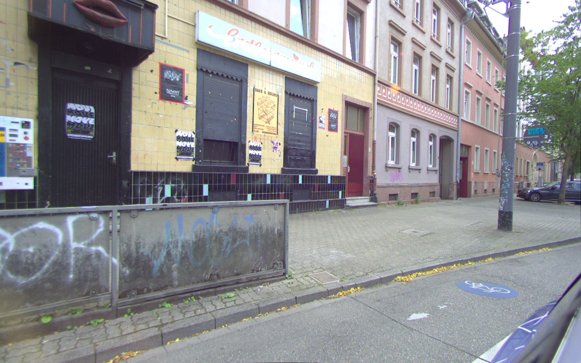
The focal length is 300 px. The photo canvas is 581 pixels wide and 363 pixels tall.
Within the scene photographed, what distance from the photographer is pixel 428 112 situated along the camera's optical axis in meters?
15.4

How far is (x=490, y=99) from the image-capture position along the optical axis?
23.2 m

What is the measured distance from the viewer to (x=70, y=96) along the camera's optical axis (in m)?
5.32

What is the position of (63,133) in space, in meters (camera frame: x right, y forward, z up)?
(-3.93, 5.30, 0.76)

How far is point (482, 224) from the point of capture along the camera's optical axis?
29.5ft

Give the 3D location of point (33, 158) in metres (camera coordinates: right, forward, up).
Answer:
(-3.79, 4.50, 0.28)

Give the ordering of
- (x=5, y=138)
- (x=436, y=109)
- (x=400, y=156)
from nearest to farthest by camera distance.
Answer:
(x=5, y=138) < (x=400, y=156) < (x=436, y=109)

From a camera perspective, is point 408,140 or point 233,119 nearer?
point 233,119

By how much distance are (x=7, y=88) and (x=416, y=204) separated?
13435 mm

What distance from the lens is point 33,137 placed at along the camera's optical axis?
4.51 m

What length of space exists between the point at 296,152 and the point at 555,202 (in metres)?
18.9

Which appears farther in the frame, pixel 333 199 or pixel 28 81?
pixel 333 199

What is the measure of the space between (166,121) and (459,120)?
18192mm

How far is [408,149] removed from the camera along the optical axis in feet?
45.9

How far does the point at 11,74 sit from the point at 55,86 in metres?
0.58

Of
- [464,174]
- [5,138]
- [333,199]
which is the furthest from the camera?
[464,174]

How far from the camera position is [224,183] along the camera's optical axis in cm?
722

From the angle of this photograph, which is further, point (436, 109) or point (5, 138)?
point (436, 109)

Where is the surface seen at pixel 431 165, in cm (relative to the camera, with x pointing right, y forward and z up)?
(762, 1583, 64)

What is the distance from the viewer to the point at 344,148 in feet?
34.9

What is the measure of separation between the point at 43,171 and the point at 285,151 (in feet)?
18.2

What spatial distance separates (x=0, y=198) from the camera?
4555mm

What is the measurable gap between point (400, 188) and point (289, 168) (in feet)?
22.9
